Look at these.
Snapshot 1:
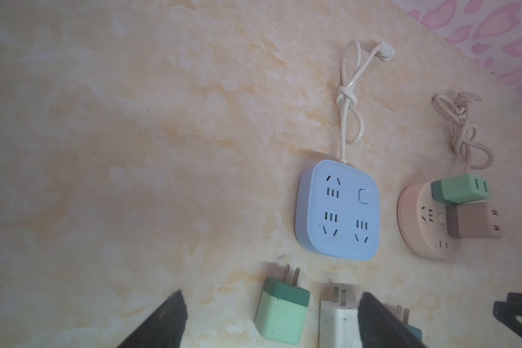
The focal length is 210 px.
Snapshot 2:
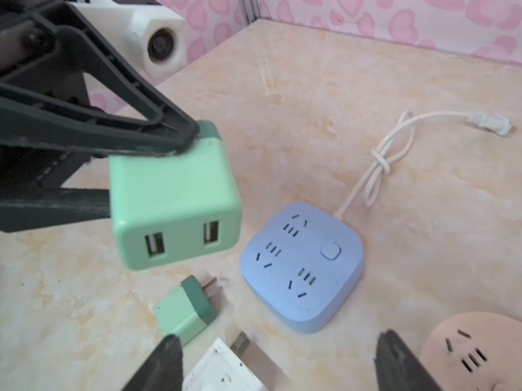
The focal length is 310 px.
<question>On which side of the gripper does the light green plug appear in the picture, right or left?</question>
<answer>Left</answer>
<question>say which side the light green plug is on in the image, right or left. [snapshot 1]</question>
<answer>Right</answer>
